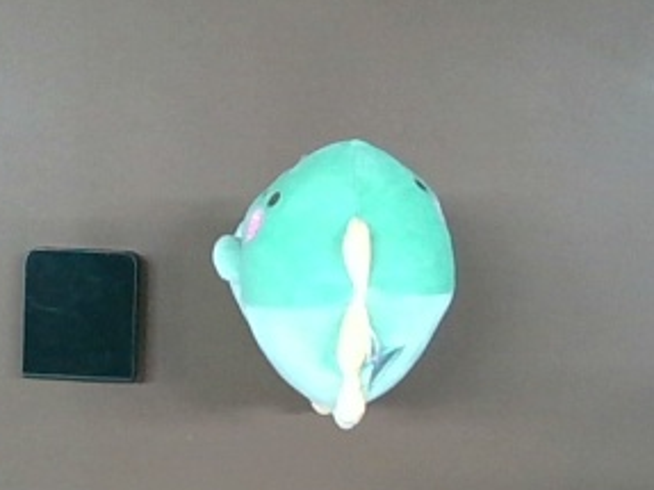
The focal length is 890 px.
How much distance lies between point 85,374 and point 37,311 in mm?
51

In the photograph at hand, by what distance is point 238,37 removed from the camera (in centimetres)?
56.1

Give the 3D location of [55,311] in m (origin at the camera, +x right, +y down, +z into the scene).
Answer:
(-0.172, 0.042, 0.548)

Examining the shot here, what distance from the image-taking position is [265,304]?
0.410 m

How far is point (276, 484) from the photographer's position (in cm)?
56.3

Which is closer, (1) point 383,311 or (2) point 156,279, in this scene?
(1) point 383,311

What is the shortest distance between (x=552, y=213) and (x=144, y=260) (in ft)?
0.856

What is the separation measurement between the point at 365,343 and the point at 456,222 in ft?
0.652

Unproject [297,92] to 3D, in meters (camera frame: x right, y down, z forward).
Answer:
(-0.020, -0.096, 0.563)

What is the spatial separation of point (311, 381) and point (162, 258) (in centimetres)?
18.7

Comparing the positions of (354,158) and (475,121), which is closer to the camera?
(354,158)

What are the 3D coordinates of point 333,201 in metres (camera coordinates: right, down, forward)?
(0.002, -0.019, 0.398)

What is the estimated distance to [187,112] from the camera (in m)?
0.560

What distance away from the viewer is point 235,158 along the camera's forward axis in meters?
0.562

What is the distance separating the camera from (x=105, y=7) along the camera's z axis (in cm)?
55.7

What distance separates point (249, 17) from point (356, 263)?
0.240 metres

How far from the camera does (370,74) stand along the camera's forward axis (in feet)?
1.852

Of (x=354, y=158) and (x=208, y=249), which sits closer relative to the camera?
(x=354, y=158)

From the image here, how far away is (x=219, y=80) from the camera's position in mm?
561

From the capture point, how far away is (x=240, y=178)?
0.562m

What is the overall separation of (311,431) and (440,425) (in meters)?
0.083
